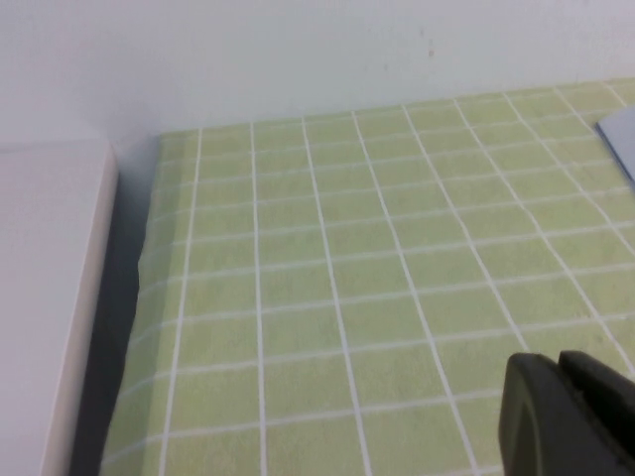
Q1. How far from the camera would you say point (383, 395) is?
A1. 33.9 centimeters

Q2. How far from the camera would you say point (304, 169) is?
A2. 55.1 centimeters

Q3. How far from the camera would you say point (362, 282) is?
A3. 41.8 centimeters

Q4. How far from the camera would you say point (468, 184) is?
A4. 50.9 centimeters

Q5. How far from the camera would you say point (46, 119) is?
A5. 60.7 centimeters

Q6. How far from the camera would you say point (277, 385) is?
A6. 34.9 centimeters

